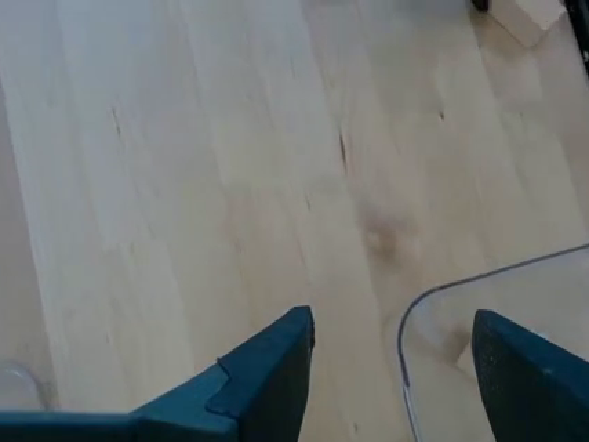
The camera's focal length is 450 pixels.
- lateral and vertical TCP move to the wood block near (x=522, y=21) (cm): right by 13.4, then up by 11.3
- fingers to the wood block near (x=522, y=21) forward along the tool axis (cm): 33.0
